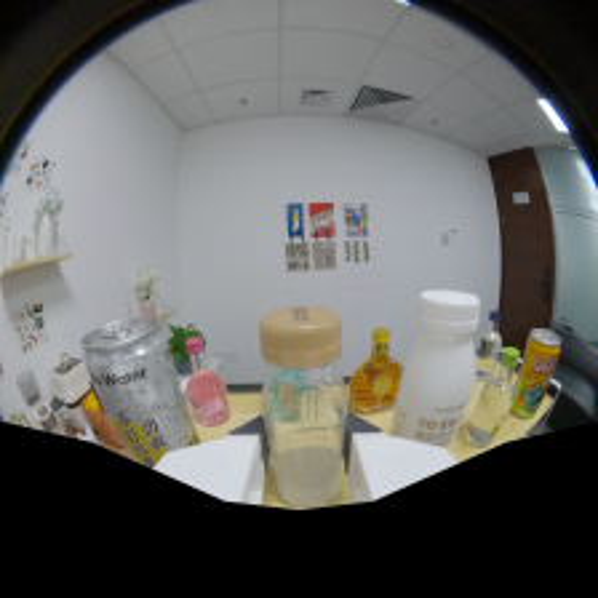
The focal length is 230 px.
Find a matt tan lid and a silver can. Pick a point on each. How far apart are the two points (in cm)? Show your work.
Matt tan lid: pixel (292, 337), depth ~ 8.2 cm
Silver can: pixel (129, 361), depth ~ 8.3 cm
Gap across the image ~ 7.7 cm
Depth gap = 8.3 - 8.2 = 0.1 cm
Straight-line distance = sqrt(gap across the image**2 + depth gap**2) = sqrt(7.7**2 + 0.1**2) = 7.7 cm
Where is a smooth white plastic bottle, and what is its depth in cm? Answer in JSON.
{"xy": [439, 377], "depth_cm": 10.6}
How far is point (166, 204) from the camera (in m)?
1.514
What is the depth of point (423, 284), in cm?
200.5
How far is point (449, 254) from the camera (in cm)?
196.4
